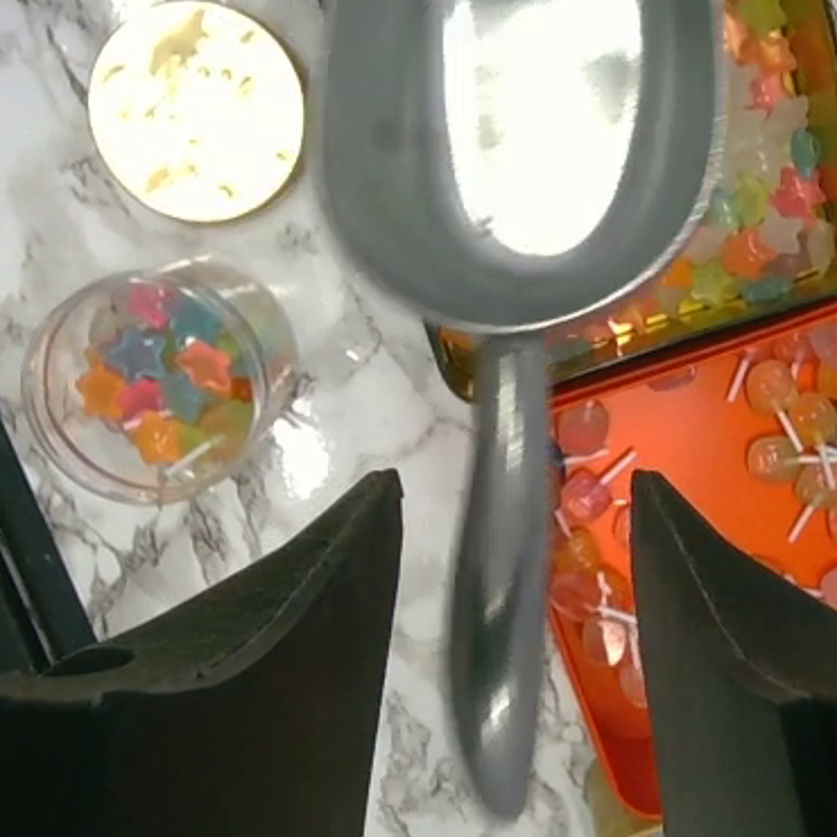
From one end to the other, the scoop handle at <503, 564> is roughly 8.8cm.
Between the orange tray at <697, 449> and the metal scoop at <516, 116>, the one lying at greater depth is the orange tray.
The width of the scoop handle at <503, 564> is 1.7cm.
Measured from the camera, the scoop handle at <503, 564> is 16.0cm away.
